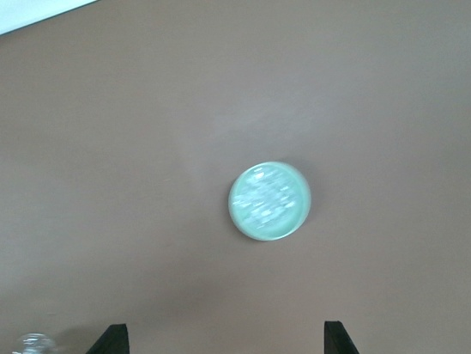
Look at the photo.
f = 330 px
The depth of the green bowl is 23.5 in.
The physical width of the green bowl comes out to 5.7 in.
